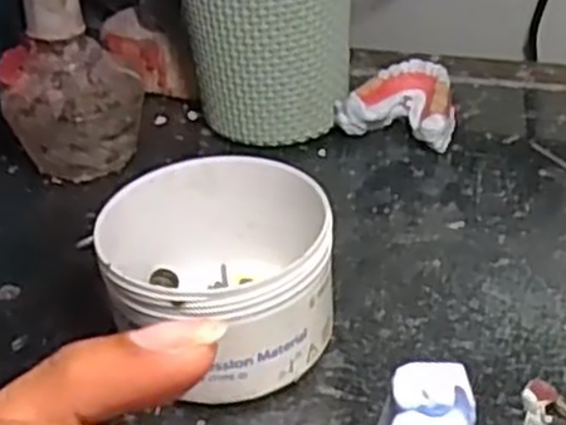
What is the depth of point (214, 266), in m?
0.34
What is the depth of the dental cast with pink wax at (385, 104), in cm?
51.5
